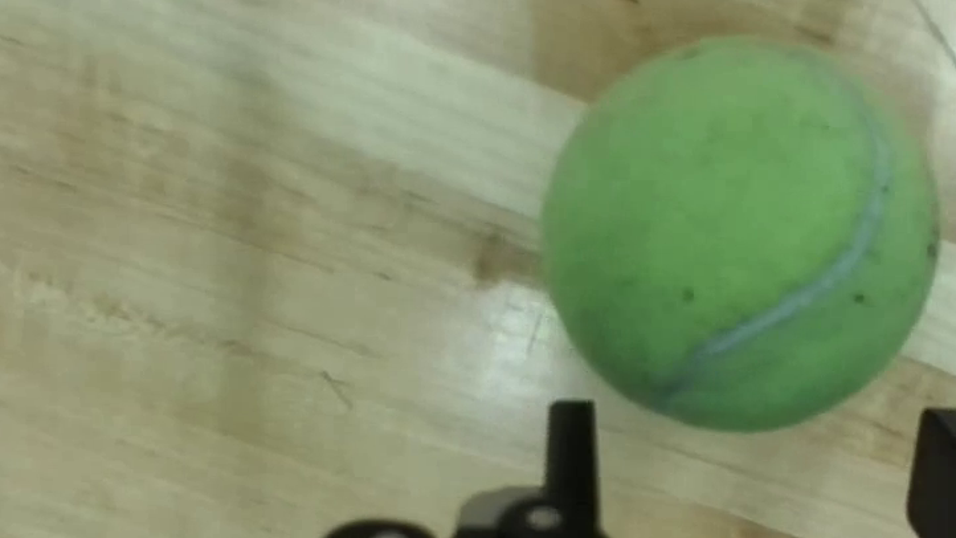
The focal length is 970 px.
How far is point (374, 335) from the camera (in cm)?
21.6
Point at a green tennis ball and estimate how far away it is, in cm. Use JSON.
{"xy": [738, 216], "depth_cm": 13.7}
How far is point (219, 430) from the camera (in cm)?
23.0
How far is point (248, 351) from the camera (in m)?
0.220
